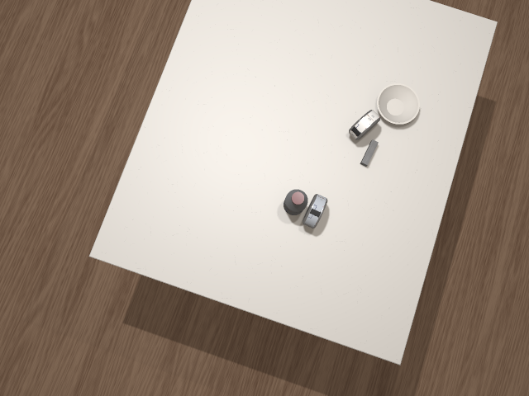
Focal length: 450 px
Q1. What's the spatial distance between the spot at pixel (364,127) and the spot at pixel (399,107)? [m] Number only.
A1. 0.161

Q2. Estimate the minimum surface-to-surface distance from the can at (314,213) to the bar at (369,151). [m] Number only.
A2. 0.142

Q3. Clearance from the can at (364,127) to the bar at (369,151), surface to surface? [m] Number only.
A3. 0.023

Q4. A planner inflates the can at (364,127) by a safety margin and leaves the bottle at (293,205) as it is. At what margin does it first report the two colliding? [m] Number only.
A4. 0.203

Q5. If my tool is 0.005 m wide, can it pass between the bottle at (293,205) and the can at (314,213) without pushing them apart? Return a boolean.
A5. true

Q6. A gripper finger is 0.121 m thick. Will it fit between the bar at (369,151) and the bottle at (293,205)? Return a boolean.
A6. true

